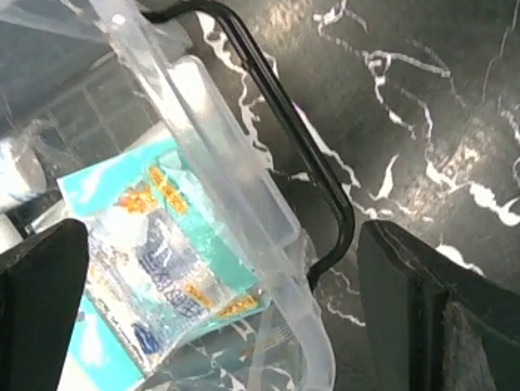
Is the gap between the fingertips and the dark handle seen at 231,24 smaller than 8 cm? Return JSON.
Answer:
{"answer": false}
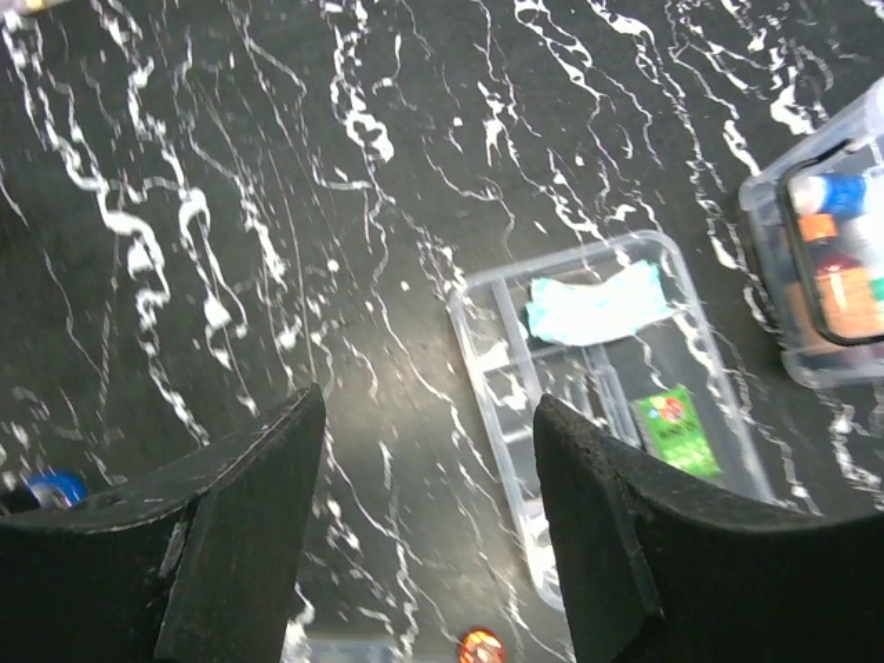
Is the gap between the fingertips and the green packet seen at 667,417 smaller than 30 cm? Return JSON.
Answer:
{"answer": true}
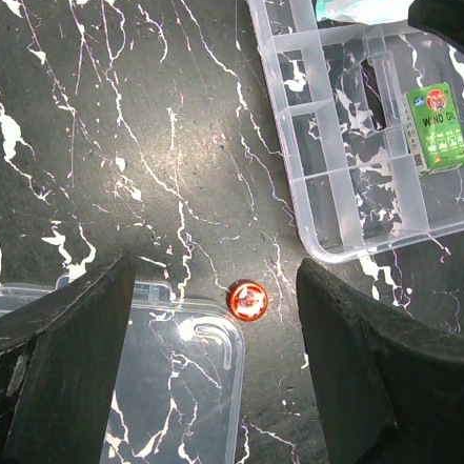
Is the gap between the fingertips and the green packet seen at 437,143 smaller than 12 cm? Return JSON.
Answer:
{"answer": false}
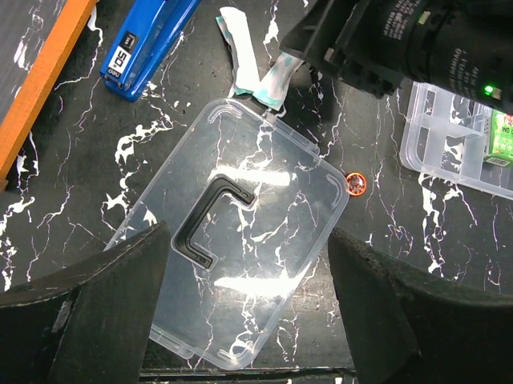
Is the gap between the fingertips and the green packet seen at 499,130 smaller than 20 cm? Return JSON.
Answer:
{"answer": false}
